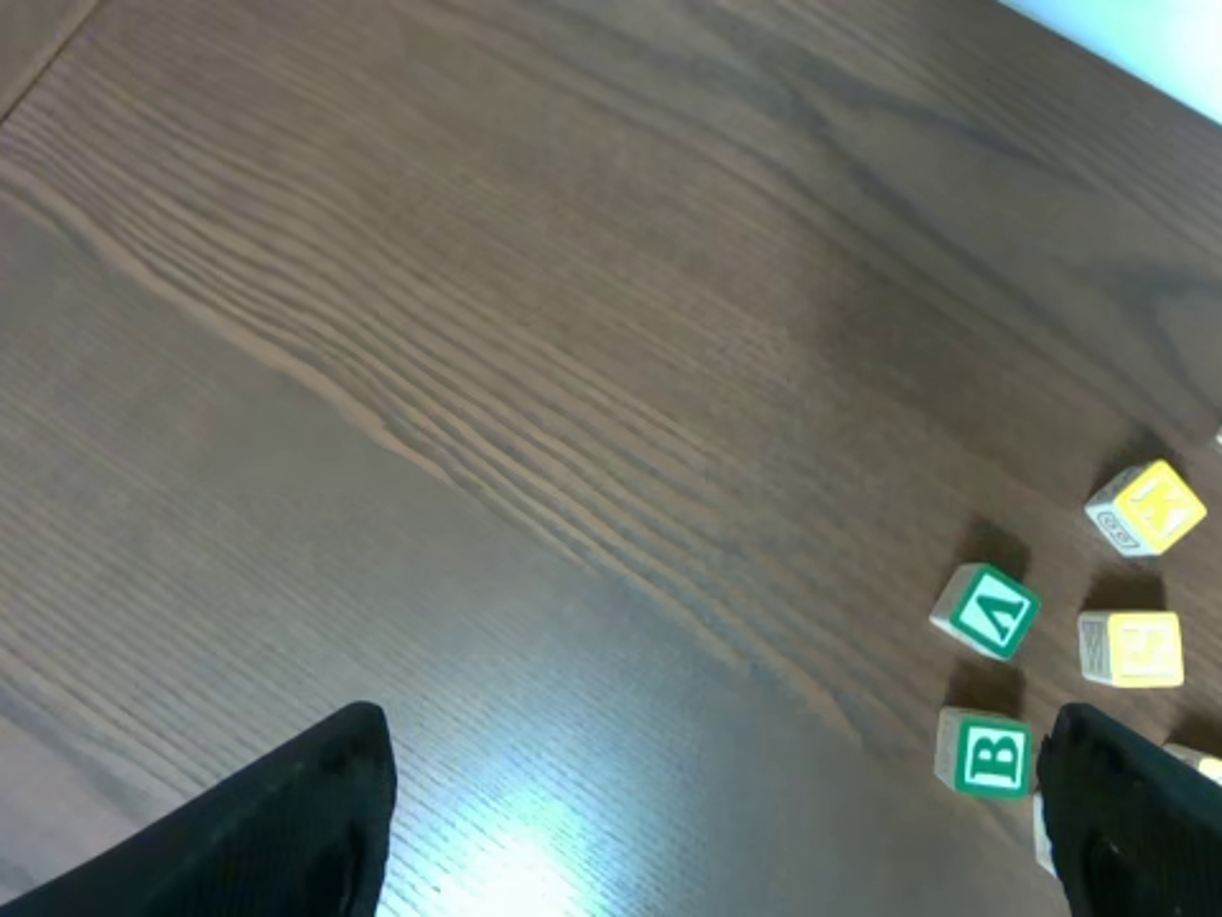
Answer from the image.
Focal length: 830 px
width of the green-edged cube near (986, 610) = 4cm
